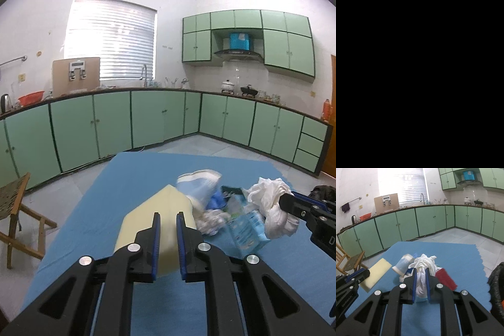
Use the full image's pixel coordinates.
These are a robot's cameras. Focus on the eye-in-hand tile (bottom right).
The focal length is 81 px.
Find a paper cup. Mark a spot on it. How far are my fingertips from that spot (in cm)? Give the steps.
Where the fingertips would meet: at (422, 273), depth ≈ 12.9 cm
Paper cup: at (402, 264), depth ≈ 26.4 cm
Ahead = object depth - fingertip depth = 26.4 - 12.9 = 13.5 cm
Right of the fingertips ≈ -6.5 cm
Down from the fingertips ≈ 1.0 cm
Distance = √(ahead² + right² + down²) = √(13.5² + (-6.5)² + 1.0²) = 15.0 cm
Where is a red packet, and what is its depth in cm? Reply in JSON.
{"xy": [445, 279], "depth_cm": 23.3}
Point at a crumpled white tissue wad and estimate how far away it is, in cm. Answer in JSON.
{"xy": [424, 263], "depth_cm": 13.1}
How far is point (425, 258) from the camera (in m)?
0.142
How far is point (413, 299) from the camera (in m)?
0.065
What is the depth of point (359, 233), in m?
1.172
